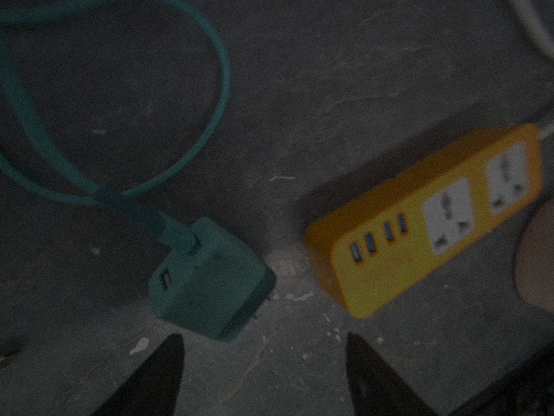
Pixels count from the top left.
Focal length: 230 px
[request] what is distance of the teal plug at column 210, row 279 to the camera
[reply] 0.099 meters
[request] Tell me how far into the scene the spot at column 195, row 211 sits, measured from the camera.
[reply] 0.122 meters
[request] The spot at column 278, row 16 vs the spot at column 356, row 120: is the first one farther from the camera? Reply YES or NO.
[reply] NO
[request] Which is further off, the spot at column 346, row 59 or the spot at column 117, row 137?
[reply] the spot at column 346, row 59
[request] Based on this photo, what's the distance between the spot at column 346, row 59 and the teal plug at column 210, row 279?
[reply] 0.136 meters
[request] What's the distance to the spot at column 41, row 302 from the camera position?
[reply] 0.104 meters
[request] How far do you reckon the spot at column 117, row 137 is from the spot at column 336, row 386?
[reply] 0.206 meters
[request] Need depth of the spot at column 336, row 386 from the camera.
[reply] 0.173 meters
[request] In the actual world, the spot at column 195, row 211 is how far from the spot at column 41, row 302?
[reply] 0.081 meters
